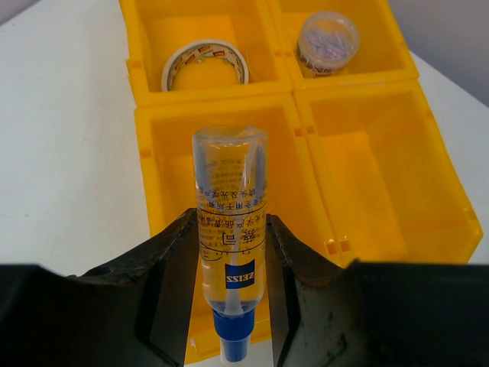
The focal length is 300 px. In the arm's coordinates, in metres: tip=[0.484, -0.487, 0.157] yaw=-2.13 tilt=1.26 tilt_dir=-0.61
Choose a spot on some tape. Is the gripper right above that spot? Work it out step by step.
Tape: pixel (199, 50)
Spot straight below the gripper: (232, 219)
Offset right in the image: about -0.027 m
Offset up in the image: about 0.201 m
Image right, in the arm's axes = (cos(yaw), sin(yaw)) = (cos(-2.13), sin(-2.13)) = (-0.531, -0.848)
Image up, in the arm's axes = (-sin(yaw), cos(yaw)) = (0.848, -0.531)
Move = offset right * image right + offset up * image up = -0.027 * (-0.531, -0.848) + 0.201 * (0.848, -0.531) = (0.185, -0.084) m
Goal = tip + move = (0.484, -0.487) + (0.185, -0.084) = (0.669, -0.571) m
Distance to move = sqrt(0.185^2 + (-0.084)^2) = 0.203 m
Lined up (within 0.02 m)? 0.203 >= 0.02, so no
